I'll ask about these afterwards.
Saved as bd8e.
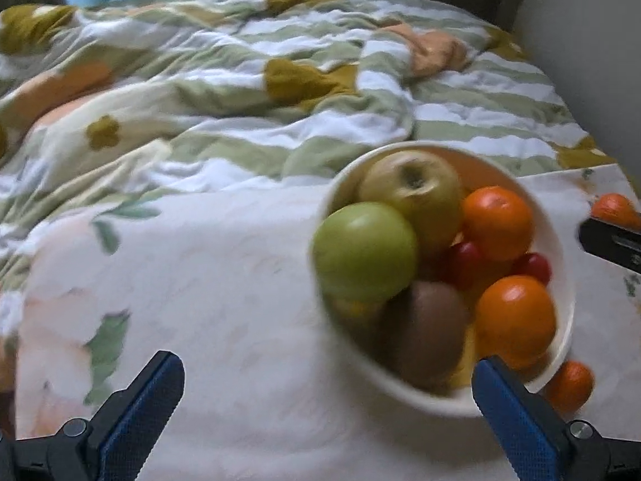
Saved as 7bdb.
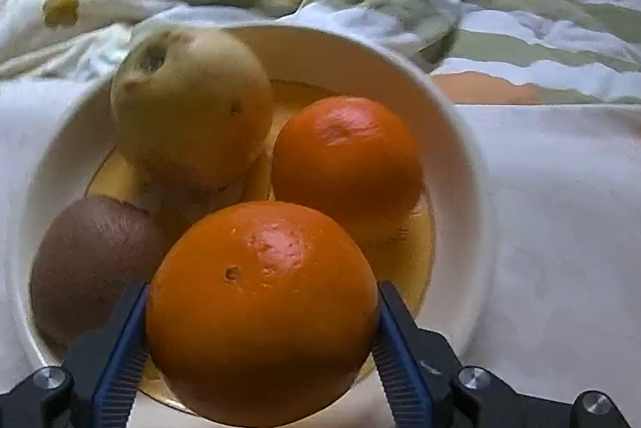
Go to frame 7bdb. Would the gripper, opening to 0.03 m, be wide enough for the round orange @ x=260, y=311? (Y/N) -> N.
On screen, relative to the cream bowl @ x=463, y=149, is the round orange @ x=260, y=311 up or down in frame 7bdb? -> Down.
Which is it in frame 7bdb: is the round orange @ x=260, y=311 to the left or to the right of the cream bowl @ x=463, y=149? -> Left.
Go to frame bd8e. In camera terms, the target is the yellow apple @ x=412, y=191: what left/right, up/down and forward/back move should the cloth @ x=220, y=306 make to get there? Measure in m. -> 0.119 m to the right, 0.070 m up and 0.022 m back.
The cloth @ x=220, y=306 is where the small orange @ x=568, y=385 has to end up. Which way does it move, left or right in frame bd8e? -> Left.
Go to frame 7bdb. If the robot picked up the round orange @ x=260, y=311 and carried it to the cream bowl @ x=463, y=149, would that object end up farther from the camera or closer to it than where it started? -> Farther.
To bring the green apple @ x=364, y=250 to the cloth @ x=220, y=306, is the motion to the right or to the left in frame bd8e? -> Left.
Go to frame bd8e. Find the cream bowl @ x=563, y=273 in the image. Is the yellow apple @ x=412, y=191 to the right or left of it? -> Left.
